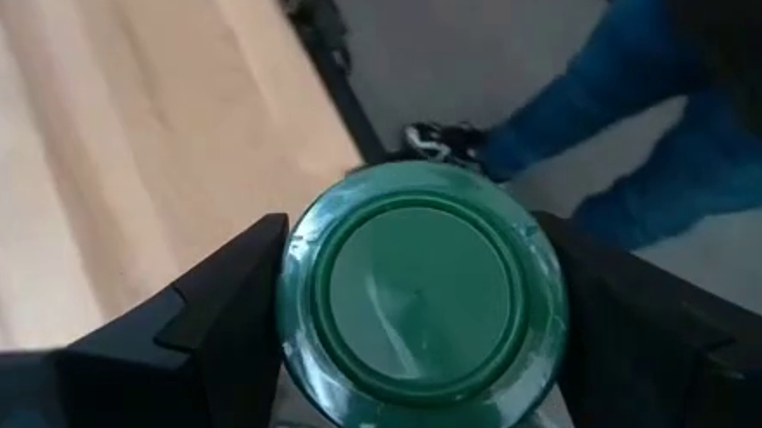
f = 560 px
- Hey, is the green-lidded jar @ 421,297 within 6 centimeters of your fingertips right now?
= Yes
